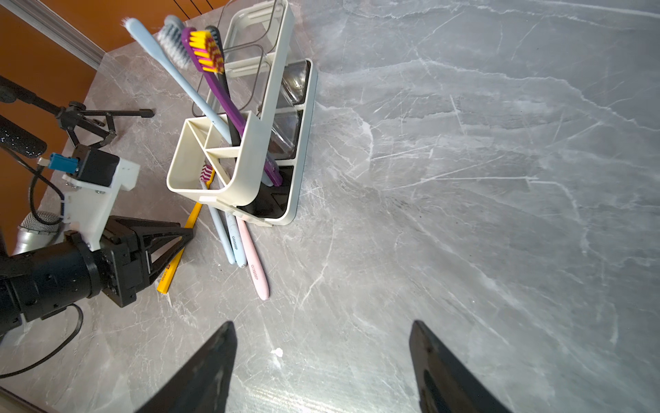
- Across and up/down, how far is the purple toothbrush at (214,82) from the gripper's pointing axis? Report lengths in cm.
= left 7.8, up 8.5
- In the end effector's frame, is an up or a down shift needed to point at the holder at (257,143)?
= up
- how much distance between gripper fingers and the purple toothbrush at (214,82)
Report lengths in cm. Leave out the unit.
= 16.4
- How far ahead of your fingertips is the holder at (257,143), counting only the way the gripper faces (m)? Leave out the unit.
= 0.149
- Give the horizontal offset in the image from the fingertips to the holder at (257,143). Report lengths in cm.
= left 6.2
